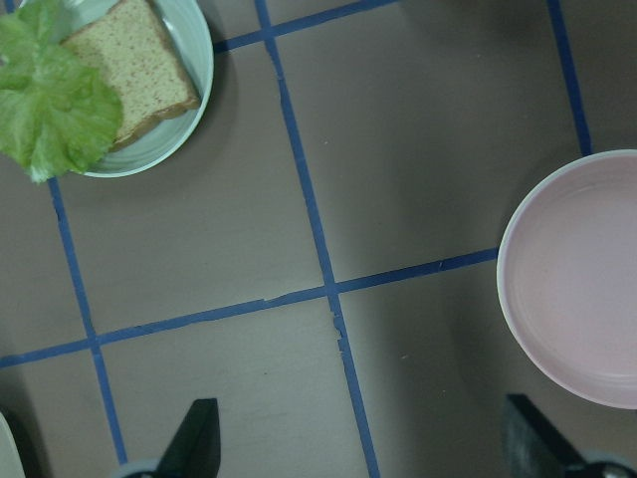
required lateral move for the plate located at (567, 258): Right.
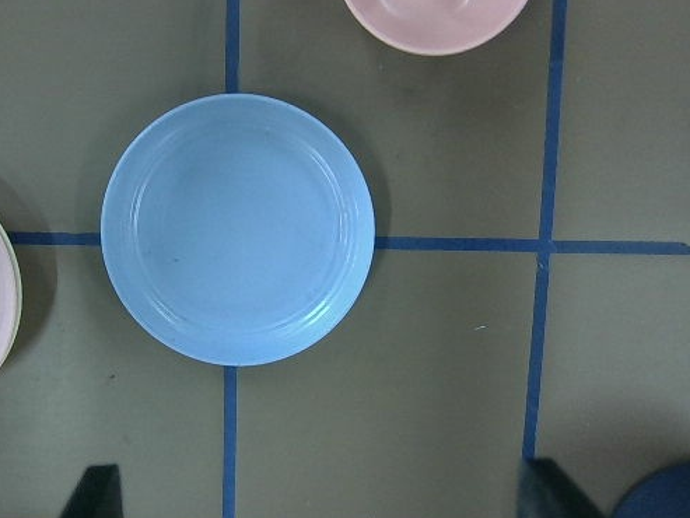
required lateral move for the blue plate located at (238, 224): Left.
